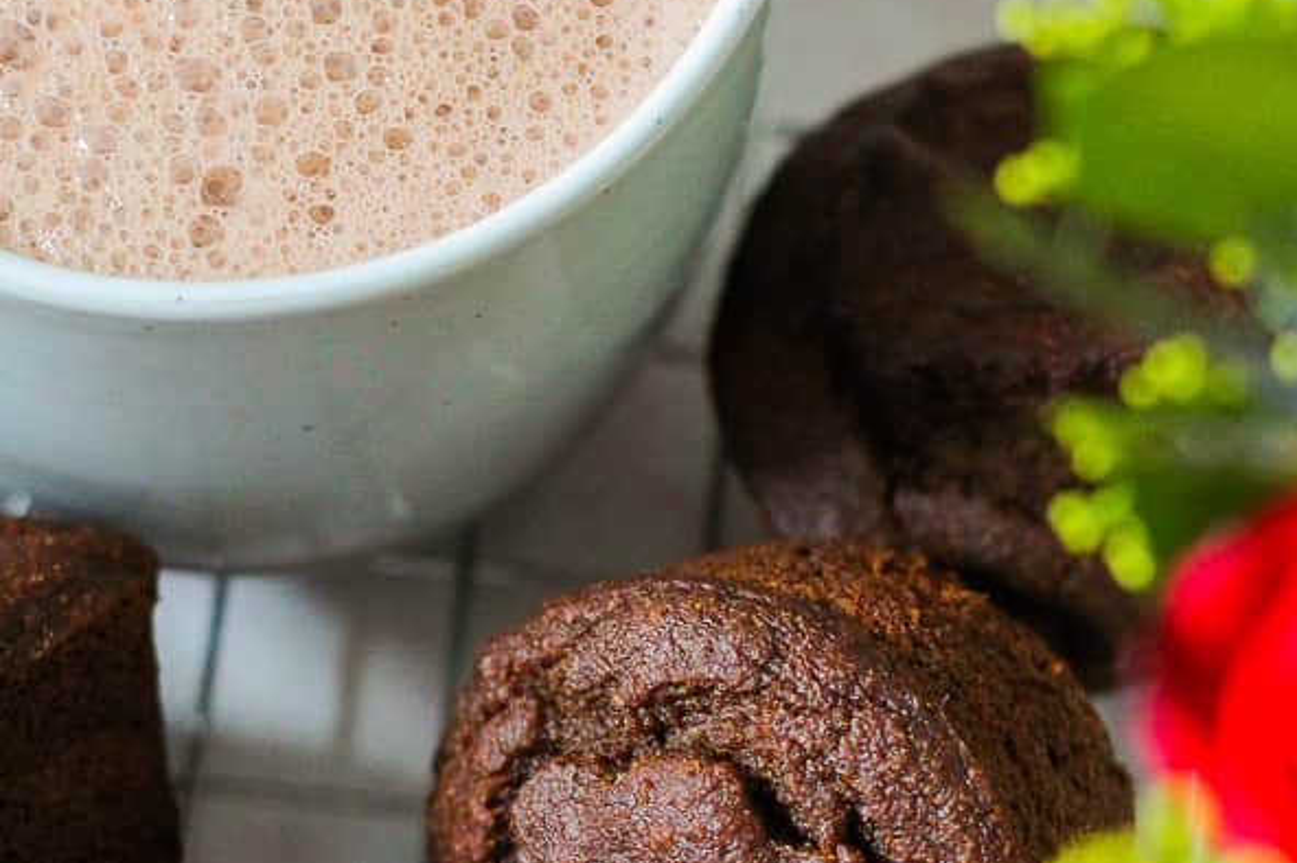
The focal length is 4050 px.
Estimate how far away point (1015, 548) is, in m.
0.408
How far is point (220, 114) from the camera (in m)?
0.353
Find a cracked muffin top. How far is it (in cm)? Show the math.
Pixel: (927, 351)
Endpoints: (851, 104), (1089, 682)
Apparent span = √((1089 - 851)² + (682 - 104)²) = 625 px
Actual span ≈ 6.3 cm
Distance from the camera = focal length · actual span / apparent span = 4050 · 6.3 / 625 = 40.8 cm
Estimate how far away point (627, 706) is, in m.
0.379
